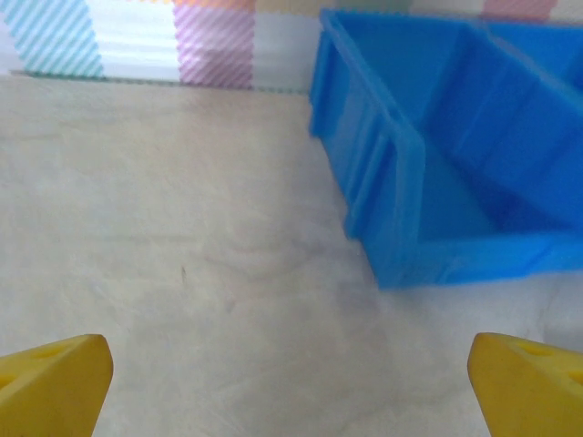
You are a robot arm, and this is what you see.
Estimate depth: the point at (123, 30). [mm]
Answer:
391 mm.
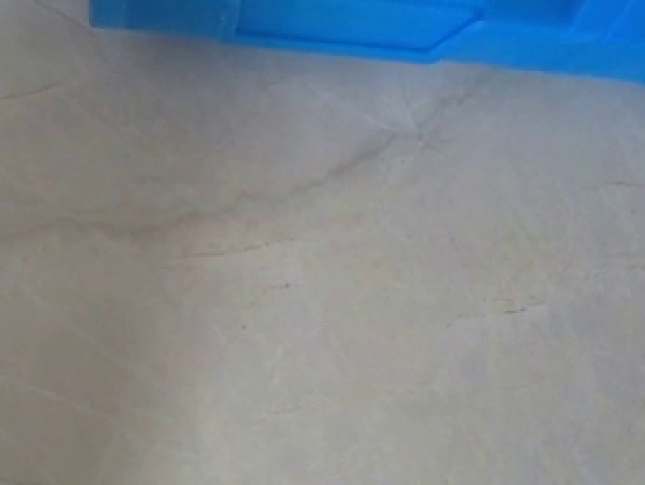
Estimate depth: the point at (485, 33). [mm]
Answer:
239 mm.
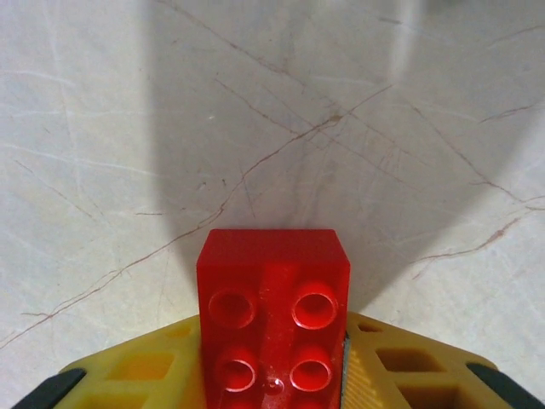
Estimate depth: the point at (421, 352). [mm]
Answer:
68 mm.
